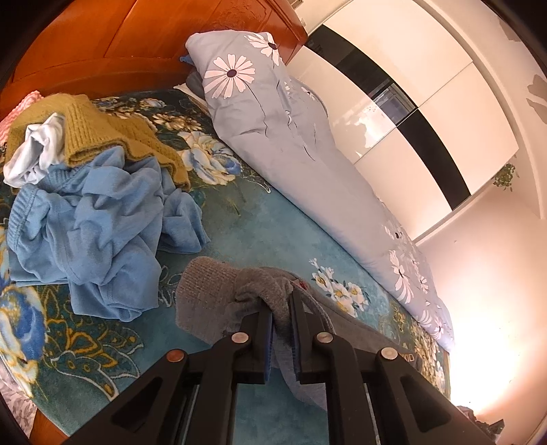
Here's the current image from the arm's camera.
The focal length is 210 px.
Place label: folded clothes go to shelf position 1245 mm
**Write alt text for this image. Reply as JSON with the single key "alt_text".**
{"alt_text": "Black gripper fingers over a bed with a teal floral cover, piled clothes and grey daisy-print bedding"}

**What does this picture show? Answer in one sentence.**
It shows a robot gripper reaching over a bed strewn with clothes, with patterned bedding bunched along the far side.

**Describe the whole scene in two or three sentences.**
A bed with a teal floral cover is seen at a tilt, with blue, mustard and white clothes heaped on one side and a greyish garment lying near the black gripper. A grey bundle of bedding printed with white daisies runs along the far side of the bed. Behind it are a glossy wooden headboard and a white cabinet with a dark band.

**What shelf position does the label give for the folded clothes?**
1245 mm

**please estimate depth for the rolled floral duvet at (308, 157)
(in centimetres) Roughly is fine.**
around 76 centimetres

